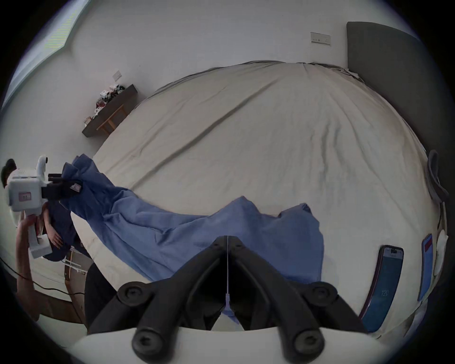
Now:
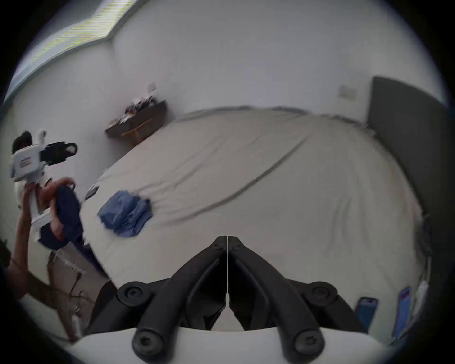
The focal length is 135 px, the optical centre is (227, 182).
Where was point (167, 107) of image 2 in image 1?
[137, 90]
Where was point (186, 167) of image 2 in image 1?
[151, 132]
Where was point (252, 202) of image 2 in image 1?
[215, 142]
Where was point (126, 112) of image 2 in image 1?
[97, 107]
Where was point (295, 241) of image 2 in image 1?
[272, 174]
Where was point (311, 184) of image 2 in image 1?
[286, 114]
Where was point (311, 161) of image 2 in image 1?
[284, 96]
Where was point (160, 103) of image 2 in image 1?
[128, 88]
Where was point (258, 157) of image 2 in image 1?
[223, 102]
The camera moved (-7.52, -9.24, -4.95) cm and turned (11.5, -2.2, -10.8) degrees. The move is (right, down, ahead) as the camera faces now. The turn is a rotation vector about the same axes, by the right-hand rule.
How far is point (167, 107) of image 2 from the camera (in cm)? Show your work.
In image 1: (137, 90)
Lens distortion: too large to triangulate
Depth by eye ≈ 147.1 cm
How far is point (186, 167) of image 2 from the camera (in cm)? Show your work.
In image 1: (151, 132)
Lens distortion: too large to triangulate
Depth by eye ≈ 55.7 cm
